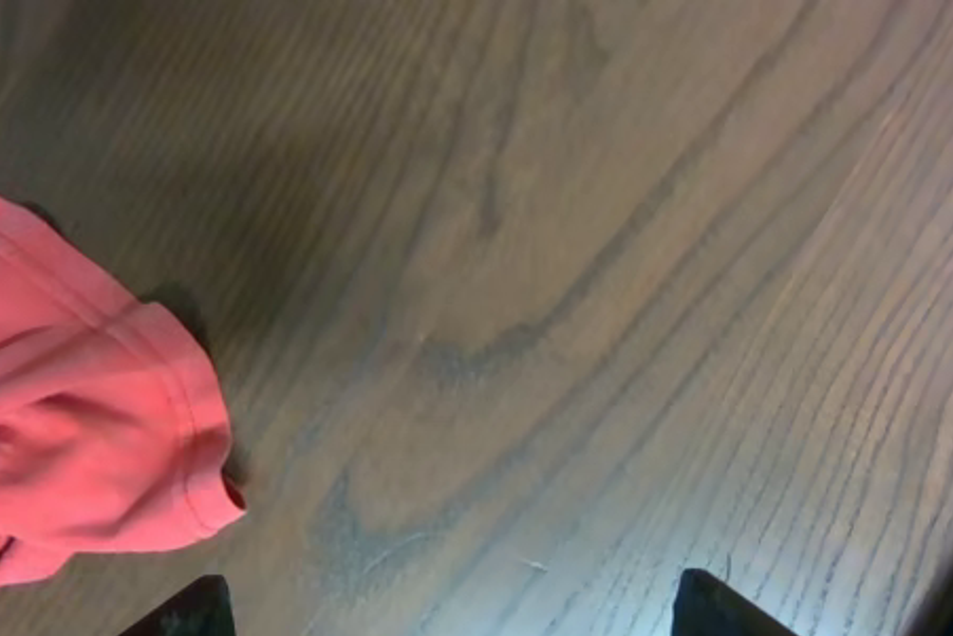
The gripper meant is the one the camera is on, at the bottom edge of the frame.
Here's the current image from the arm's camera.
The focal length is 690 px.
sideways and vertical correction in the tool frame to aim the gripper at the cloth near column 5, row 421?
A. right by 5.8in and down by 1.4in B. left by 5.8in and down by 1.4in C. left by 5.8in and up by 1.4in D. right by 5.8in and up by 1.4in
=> B
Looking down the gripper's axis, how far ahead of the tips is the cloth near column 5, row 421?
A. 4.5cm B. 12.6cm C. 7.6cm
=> B
